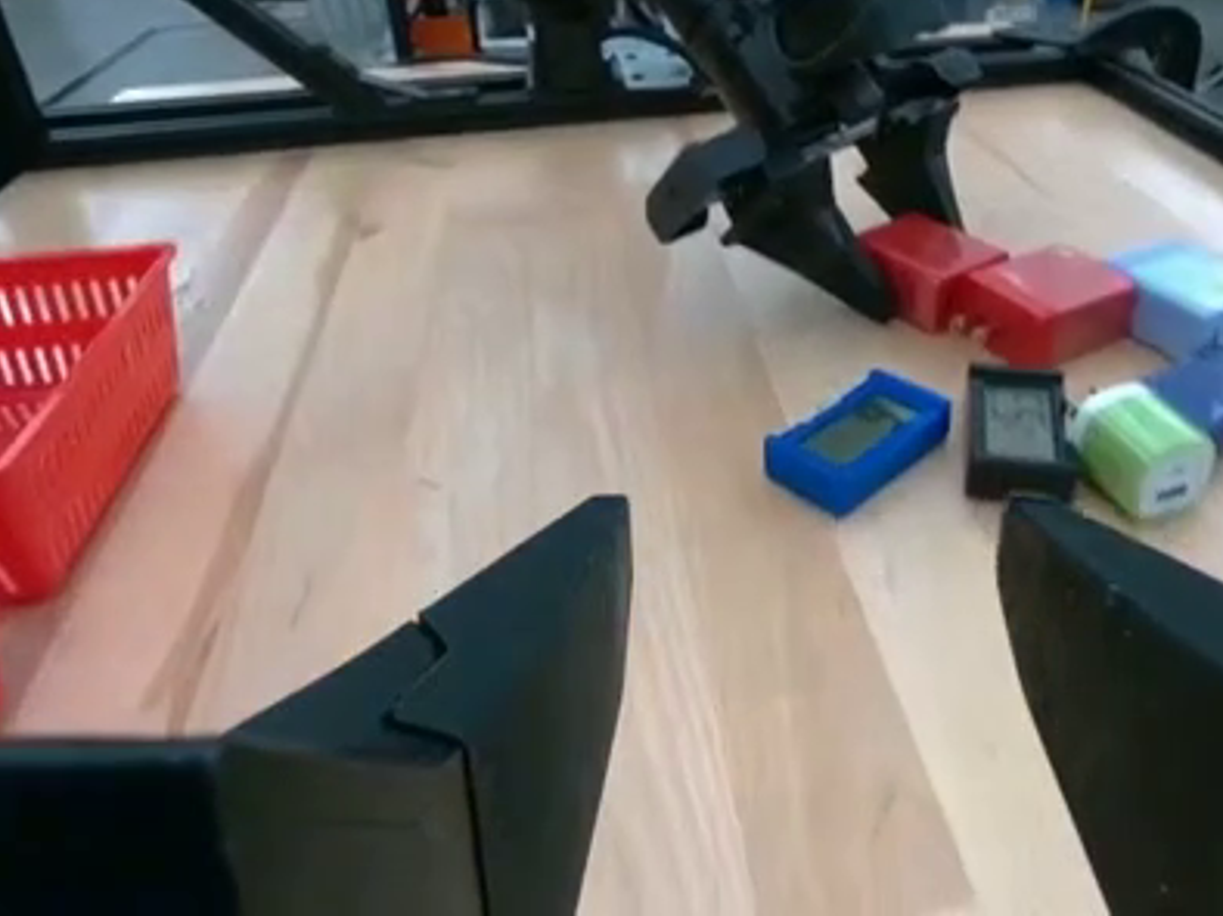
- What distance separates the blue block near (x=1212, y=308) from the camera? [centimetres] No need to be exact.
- 38 cm
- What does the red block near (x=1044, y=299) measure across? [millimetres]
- 62 mm
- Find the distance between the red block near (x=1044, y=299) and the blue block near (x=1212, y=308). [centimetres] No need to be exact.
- 6 cm
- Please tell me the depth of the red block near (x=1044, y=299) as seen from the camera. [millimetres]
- 390 mm
